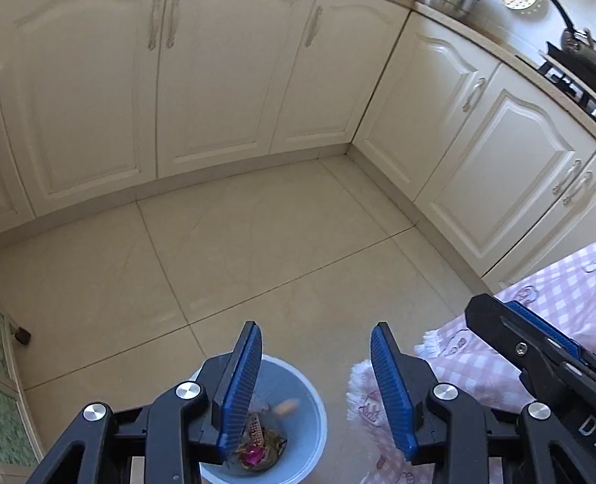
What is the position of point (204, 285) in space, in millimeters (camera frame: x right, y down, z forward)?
(-257, 118, 861)

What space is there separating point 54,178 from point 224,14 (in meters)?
0.623

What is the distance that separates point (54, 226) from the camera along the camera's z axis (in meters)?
0.811

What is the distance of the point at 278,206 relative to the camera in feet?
3.683

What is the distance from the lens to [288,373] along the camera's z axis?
0.515m

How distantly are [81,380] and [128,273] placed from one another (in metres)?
0.328

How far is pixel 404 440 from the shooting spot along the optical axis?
0.215ft

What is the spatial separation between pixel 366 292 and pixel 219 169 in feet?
2.116

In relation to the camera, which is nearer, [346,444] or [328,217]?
[346,444]

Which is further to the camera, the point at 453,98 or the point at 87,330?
the point at 453,98

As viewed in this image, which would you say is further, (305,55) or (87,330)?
(305,55)

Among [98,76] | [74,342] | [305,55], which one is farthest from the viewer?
[305,55]

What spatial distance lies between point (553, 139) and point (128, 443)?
1.064 meters

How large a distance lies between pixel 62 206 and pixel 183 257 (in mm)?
422

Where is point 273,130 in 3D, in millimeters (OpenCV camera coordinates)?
(-88, -389, 1082)

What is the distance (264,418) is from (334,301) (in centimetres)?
41.8

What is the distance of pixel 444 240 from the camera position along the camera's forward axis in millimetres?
1152

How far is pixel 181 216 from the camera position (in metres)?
0.984

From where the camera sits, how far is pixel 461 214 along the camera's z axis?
3.468 feet

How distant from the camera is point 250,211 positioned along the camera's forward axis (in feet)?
3.528

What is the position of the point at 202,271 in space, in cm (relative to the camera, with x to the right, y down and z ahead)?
(-27.1, 8.3, 88.5)

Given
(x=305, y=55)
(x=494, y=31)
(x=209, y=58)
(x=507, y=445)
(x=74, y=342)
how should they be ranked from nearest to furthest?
1. (x=507, y=445)
2. (x=74, y=342)
3. (x=209, y=58)
4. (x=305, y=55)
5. (x=494, y=31)

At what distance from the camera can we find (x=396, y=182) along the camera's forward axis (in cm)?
126.6
